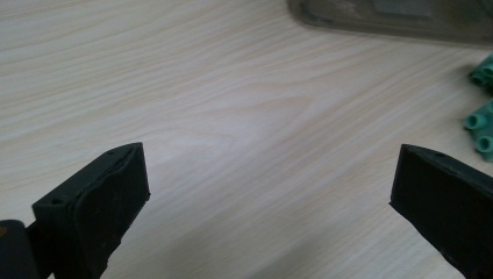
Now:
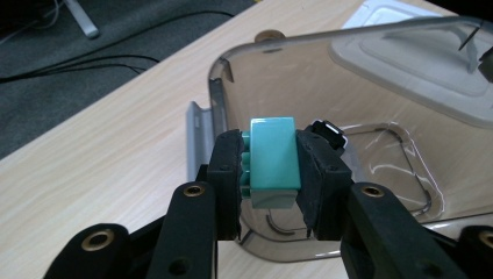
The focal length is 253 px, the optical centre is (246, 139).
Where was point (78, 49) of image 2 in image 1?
out of view
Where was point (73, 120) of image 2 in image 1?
out of view
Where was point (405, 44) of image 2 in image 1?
out of view
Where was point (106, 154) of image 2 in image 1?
out of view
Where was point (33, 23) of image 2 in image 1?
out of view
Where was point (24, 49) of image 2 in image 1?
out of view
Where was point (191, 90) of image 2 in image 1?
out of view
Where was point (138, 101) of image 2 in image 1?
out of view
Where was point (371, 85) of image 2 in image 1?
out of view
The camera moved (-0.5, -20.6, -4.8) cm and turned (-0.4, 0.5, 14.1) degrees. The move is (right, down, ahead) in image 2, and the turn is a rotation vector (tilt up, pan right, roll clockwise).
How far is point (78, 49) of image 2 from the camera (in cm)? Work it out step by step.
In image 1: out of view, so can't triangulate
Depth ≈ 135.9 cm
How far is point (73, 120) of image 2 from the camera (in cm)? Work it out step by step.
In image 1: out of view, so can't triangulate
Depth ≈ 34.1 cm
